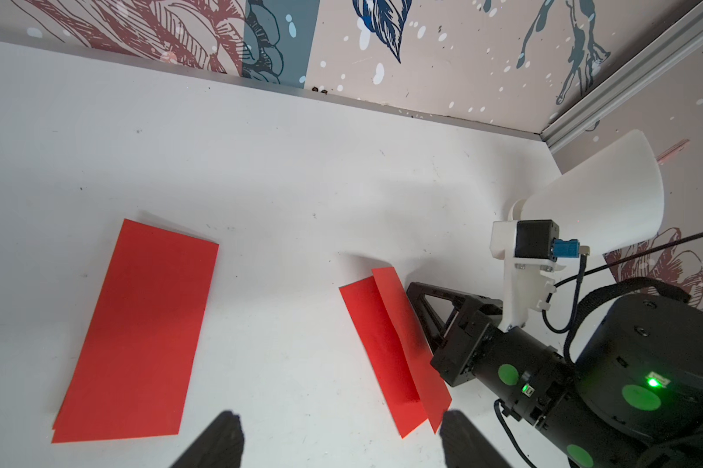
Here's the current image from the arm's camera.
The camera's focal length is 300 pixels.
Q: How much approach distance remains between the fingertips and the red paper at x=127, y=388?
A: 8.4 cm in the pointing direction.
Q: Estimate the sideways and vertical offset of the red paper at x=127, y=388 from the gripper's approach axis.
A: The sideways and vertical offset from the gripper's axis to the red paper at x=127, y=388 is 15.2 cm to the left and 8.5 cm down.
